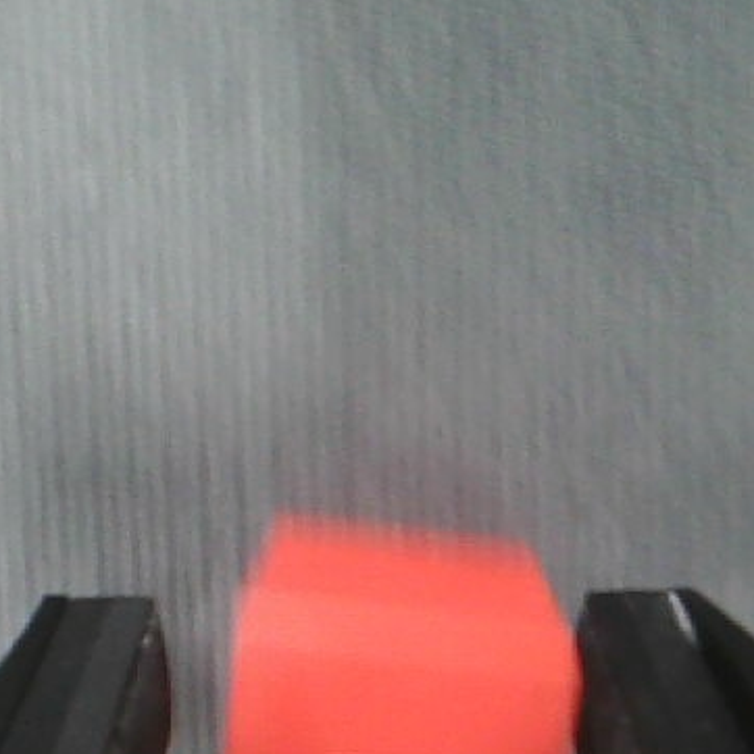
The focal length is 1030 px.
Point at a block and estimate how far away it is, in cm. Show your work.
Pixel: (394, 715)
Opposite edges: (228, 714), (567, 745)
Size in pixels = sqrt((567 - 228)^2 + (745 - 714)^2) = 340 px
Physical size: about 3.3 cm
Distance = focal length * physical size / size in pixels = 1030 * 3.3 / 340 = 10.0 cm
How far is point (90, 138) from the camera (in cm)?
12.7
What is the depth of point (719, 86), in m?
0.124
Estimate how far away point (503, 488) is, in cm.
12.9
